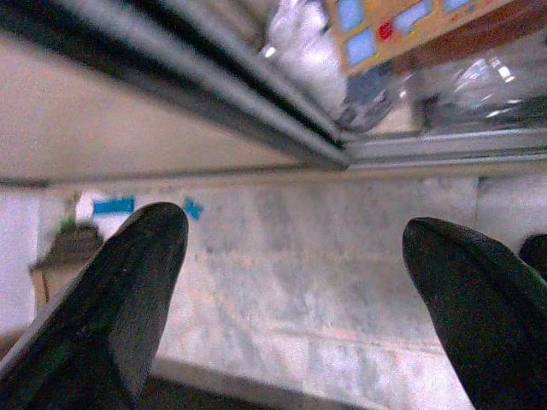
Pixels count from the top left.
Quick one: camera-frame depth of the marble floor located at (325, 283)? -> Around 74.0 cm
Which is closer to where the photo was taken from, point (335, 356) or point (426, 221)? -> Point (426, 221)
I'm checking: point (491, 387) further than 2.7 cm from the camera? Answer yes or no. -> Yes
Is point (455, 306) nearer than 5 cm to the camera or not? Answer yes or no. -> No
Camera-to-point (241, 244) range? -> Around 81.9 cm
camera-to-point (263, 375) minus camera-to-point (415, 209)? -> Around 15.2 cm
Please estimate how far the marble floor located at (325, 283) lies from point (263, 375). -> Around 26.7 cm
